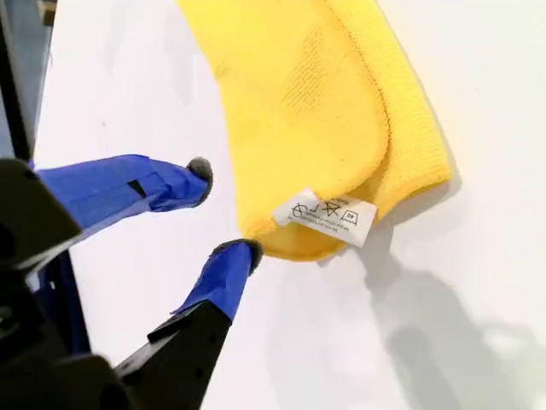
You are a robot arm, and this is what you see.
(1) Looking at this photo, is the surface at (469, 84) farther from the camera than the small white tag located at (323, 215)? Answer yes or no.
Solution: no
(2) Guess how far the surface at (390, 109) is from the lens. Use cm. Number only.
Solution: 16.4
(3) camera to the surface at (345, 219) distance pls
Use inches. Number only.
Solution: 6.7
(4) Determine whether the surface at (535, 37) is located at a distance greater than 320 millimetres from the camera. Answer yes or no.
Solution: no
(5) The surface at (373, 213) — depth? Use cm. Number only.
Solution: 16.6
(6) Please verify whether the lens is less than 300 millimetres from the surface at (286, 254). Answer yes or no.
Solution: yes
